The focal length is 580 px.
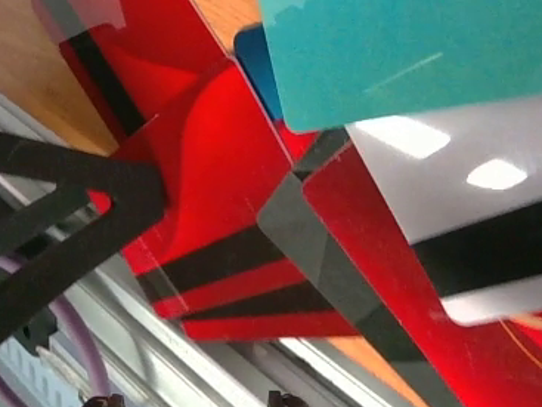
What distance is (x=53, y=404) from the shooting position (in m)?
0.281

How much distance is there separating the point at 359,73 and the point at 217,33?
0.037 meters

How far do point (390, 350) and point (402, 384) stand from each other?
1.3 cm

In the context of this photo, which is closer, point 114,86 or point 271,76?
point 271,76

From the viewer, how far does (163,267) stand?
17.5 cm

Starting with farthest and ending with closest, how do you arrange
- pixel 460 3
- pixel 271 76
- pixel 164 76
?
pixel 164 76 → pixel 271 76 → pixel 460 3

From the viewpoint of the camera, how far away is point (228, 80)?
5.20 inches

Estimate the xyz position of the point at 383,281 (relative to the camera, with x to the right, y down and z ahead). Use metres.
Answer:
(0.023, 0.016, 0.125)

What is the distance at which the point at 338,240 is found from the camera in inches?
5.04

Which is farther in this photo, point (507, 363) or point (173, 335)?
point (173, 335)

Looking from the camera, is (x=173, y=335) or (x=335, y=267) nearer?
(x=335, y=267)

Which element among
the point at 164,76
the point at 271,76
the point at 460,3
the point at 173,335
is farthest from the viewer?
the point at 173,335

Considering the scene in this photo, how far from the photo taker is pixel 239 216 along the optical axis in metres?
0.147

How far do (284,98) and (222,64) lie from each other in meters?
0.019

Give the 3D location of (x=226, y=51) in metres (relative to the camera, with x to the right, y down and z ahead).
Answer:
(-0.010, -0.034, 0.131)

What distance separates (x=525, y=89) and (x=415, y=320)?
0.051m

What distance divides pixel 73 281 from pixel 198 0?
0.074 m

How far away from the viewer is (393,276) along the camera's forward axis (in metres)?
0.123

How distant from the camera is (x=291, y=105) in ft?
0.407

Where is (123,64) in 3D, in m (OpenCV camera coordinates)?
(-0.040, -0.038, 0.154)

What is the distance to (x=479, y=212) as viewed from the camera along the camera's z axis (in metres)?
0.106

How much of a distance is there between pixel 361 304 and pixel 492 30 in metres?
0.062

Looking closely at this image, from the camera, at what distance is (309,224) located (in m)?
0.132
